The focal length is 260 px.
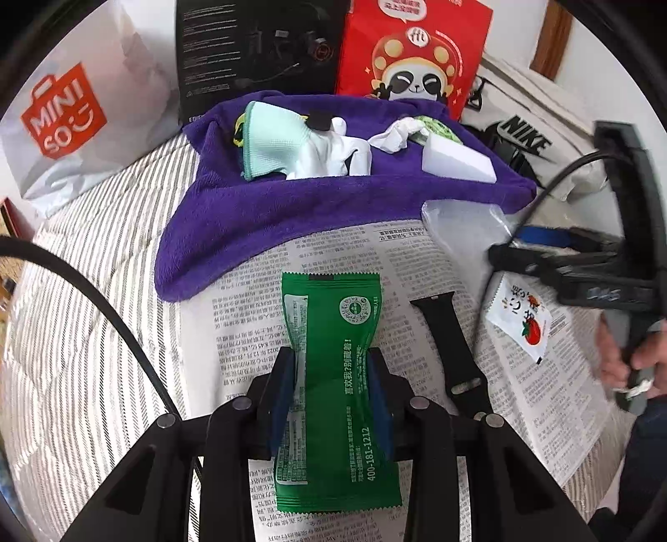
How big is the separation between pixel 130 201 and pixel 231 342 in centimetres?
18.5

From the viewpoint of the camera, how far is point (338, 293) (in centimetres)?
13.5

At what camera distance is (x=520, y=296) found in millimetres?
164

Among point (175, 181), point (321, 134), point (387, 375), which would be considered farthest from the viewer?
point (175, 181)

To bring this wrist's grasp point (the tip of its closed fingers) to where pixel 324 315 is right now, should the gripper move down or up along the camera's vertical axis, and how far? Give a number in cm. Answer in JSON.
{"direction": "up", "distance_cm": 2.1}

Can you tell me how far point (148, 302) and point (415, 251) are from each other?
0.184 m

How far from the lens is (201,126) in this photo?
18.8 centimetres

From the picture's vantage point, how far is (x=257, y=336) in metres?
0.129

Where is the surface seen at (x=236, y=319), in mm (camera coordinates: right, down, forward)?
(-50, 17, 133)

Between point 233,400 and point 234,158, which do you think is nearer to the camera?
point 233,400

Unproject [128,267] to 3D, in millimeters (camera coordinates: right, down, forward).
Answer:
(-145, -15, 142)

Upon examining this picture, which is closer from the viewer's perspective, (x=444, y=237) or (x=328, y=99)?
(x=444, y=237)

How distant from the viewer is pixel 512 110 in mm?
262

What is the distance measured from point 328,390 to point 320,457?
1.24 inches

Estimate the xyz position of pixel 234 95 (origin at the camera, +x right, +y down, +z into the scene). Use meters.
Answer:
(-0.120, -0.245, 0.238)

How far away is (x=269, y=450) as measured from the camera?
63 millimetres

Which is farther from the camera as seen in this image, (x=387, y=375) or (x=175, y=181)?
(x=175, y=181)

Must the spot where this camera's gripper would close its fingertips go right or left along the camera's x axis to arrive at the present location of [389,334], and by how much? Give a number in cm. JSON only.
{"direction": "right", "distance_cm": 3.4}

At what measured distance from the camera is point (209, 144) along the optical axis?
170mm

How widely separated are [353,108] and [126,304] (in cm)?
33.3

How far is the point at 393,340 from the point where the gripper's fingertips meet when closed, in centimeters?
3.7

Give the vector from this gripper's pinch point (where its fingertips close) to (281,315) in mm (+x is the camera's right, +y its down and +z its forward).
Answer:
(-26, -20, 7)

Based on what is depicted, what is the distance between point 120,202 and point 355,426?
0.271 metres

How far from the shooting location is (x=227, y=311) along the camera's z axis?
0.134 meters

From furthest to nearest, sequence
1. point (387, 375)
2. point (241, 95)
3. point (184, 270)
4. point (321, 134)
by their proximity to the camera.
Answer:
point (241, 95), point (321, 134), point (184, 270), point (387, 375)

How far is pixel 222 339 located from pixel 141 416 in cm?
6.7

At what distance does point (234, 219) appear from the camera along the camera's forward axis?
0.455 ft
